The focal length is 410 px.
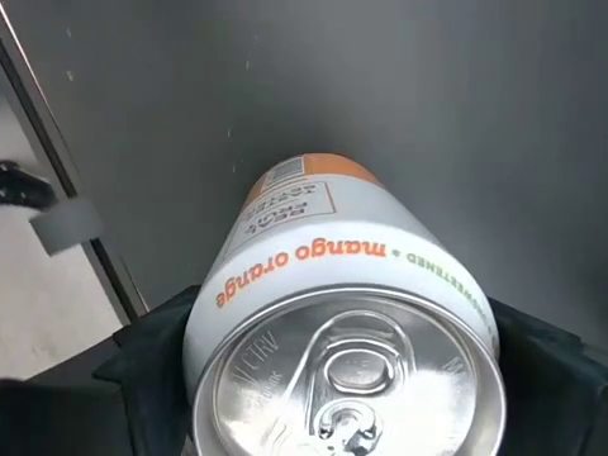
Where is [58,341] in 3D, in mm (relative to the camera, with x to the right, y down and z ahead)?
(-752, 348, 1232)

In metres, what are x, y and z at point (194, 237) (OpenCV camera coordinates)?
(-0.065, 0.006, 0.242)

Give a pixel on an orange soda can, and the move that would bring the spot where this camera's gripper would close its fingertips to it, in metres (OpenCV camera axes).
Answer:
(324, 274), offset (-0.004, -0.010, -0.029)

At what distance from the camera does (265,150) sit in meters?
0.229

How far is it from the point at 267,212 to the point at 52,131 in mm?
186

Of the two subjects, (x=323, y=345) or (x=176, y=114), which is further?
(x=176, y=114)

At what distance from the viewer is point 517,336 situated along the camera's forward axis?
0.259 ft

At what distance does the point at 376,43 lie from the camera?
0.700ft

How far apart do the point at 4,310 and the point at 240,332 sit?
146.8 cm

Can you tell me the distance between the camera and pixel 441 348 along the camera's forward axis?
8.7 centimetres

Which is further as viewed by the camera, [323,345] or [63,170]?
[63,170]

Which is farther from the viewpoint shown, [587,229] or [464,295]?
[587,229]

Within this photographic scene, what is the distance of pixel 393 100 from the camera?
22.0 cm

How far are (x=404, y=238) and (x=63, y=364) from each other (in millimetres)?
66

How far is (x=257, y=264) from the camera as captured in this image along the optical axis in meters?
0.086

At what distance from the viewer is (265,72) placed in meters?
0.219

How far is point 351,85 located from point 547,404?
184 mm

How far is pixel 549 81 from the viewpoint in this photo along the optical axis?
0.699 feet
